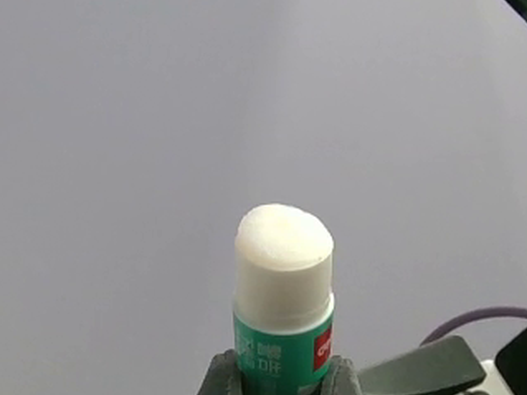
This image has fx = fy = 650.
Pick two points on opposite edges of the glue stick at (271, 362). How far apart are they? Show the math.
True size ~ 1.8 cm
Edge pixels: (238, 362), (327, 362)
Size in the image = 327 - 238 = 89 px
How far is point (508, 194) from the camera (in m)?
0.803
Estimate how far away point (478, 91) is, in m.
0.795
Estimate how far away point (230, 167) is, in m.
0.768
